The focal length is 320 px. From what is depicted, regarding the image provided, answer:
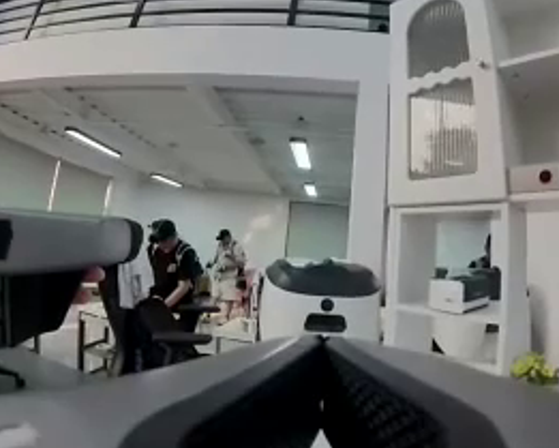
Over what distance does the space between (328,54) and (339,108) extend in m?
0.960

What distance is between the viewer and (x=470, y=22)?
62.3 centimetres

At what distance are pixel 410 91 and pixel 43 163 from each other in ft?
21.599

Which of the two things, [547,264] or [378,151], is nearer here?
[547,264]

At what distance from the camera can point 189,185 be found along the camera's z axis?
5.960 metres

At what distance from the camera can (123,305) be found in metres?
1.473

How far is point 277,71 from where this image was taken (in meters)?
2.240

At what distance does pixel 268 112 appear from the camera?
3.419m

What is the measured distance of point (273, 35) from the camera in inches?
88.47

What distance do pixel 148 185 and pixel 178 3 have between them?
4.068 metres

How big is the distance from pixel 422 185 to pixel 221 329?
7.412ft

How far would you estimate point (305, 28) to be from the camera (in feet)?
7.227

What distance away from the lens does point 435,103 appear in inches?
27.69

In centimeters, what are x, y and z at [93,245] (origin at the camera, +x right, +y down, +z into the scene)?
(-8.8, 1.1, 14.6)

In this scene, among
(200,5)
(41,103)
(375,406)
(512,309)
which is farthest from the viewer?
(41,103)

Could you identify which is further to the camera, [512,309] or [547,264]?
[547,264]

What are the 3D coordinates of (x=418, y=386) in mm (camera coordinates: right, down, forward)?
(34, 43, 75)

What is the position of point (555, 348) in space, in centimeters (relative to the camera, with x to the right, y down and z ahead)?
(121.5, 60.9, 112.3)

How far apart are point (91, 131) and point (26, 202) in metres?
1.872

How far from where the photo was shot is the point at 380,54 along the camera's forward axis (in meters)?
2.106

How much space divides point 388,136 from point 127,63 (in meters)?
2.260

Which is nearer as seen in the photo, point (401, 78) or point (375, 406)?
point (375, 406)

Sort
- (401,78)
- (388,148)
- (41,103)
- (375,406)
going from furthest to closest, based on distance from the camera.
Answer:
(41,103) → (388,148) → (401,78) → (375,406)
